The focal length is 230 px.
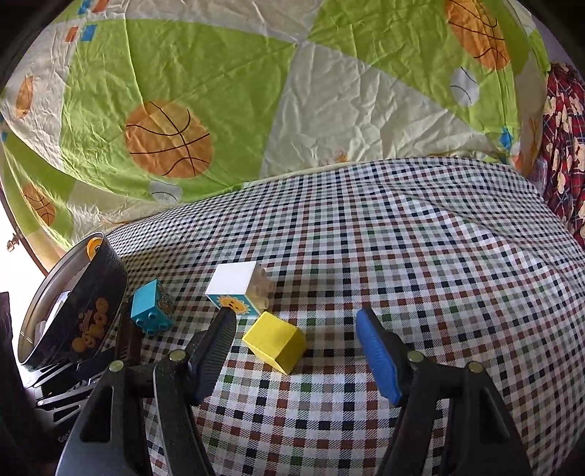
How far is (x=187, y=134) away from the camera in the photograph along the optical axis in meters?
0.281

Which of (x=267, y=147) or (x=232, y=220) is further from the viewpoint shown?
(x=267, y=147)

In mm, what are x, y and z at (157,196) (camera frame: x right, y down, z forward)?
(-270, -110, 373)

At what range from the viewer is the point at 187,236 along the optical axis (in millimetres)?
297

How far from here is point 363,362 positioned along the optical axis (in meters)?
0.126

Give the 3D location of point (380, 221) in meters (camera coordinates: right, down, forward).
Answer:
(0.091, -0.033, 0.225)

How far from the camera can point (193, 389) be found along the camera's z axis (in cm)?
6.2

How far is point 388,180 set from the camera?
11.04 inches

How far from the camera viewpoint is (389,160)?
0.303 m

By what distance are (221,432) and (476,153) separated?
0.479m

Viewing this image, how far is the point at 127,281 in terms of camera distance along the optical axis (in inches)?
9.86

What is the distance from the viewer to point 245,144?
307 mm

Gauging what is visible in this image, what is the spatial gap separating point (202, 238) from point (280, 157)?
17.1cm

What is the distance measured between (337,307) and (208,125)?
0.987ft

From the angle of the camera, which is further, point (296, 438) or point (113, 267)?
point (113, 267)

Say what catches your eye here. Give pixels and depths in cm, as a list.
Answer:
- yellow cube [275,341]: 12.2 cm

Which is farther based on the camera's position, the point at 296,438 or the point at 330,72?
the point at 330,72

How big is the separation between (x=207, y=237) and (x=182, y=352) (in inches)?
8.92
